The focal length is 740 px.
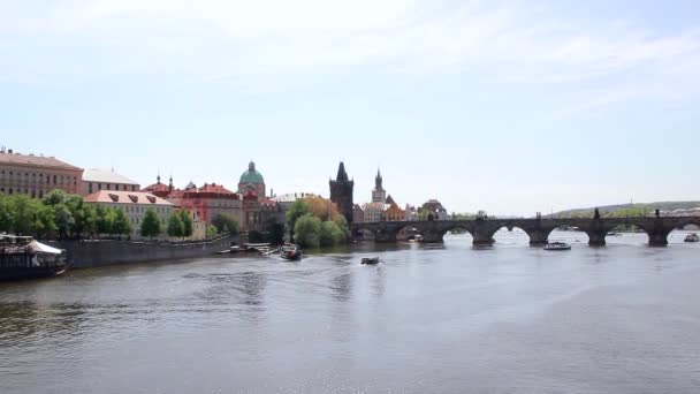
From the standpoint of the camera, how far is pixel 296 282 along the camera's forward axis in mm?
66312

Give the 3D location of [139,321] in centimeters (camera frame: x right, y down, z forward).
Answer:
(-1224, 728, 4325)

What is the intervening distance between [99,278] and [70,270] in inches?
389

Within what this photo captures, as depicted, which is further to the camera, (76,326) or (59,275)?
(59,275)

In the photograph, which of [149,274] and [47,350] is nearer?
[47,350]

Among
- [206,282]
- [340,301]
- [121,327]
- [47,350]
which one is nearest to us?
[47,350]

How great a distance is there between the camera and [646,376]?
30531mm

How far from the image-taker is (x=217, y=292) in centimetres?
5838

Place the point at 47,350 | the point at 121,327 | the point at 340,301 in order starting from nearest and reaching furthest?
1. the point at 47,350
2. the point at 121,327
3. the point at 340,301

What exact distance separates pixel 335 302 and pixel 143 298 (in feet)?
45.7

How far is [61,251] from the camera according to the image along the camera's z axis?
2938 inches

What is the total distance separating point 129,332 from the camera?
39.9 metres

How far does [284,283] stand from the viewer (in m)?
65.1

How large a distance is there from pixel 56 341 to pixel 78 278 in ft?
110

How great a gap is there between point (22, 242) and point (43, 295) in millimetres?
18938

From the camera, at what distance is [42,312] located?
1828 inches

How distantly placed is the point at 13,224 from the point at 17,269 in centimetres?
1279

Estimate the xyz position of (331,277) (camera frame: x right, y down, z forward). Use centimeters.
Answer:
(-185, 781, 7244)

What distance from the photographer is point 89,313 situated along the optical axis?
1815 inches

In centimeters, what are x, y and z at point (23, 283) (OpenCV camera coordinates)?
(-2820, 751, 6412)

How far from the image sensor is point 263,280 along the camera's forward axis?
68625 millimetres

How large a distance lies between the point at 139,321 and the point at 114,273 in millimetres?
33526

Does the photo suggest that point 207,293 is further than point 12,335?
Yes
